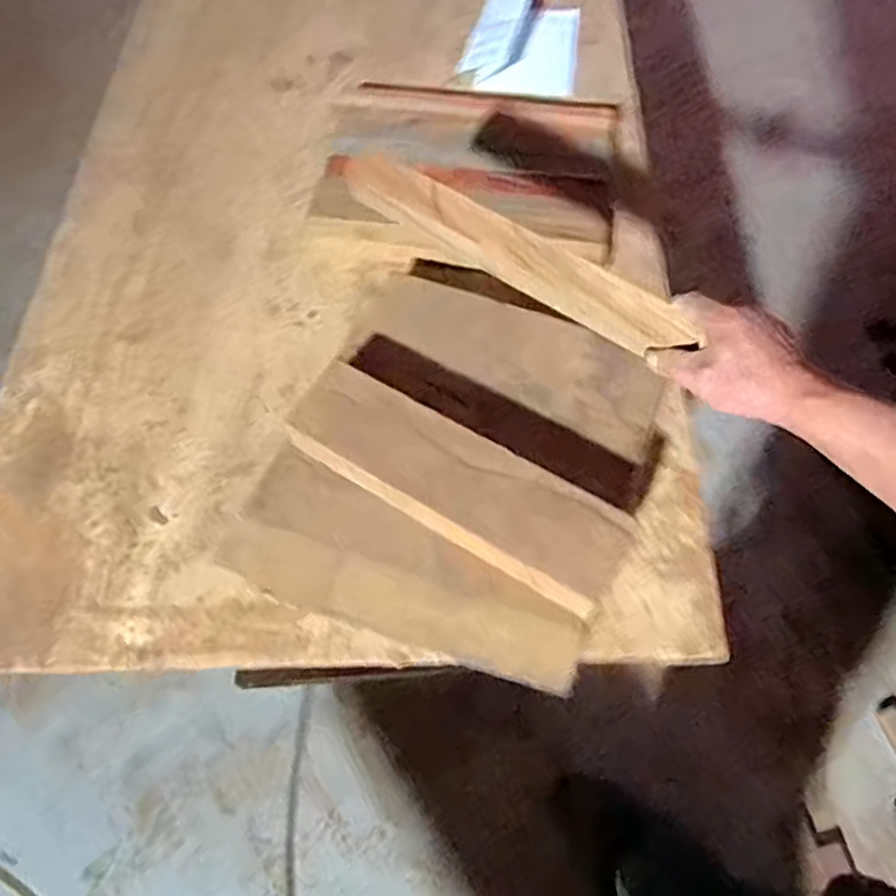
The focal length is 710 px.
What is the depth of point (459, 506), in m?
0.647
